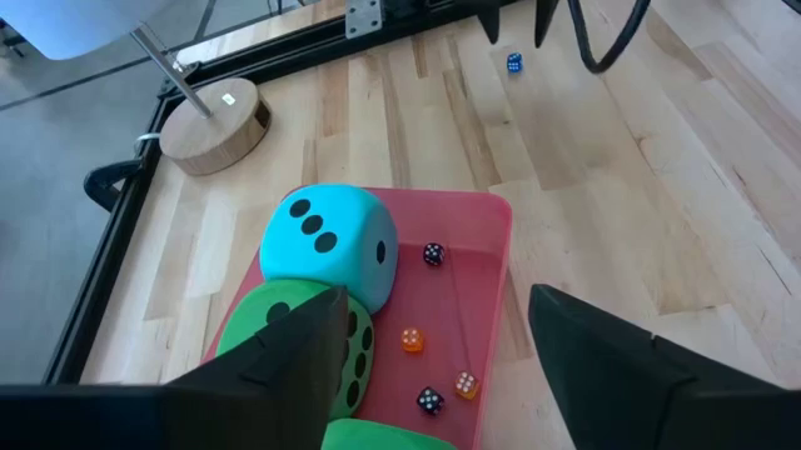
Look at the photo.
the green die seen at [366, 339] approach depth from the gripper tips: 0.147 m
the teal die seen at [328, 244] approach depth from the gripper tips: 0.159 m
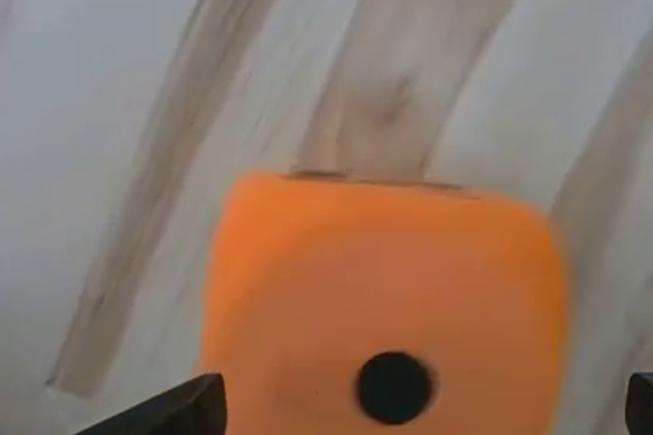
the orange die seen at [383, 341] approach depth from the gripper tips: 0.010 m
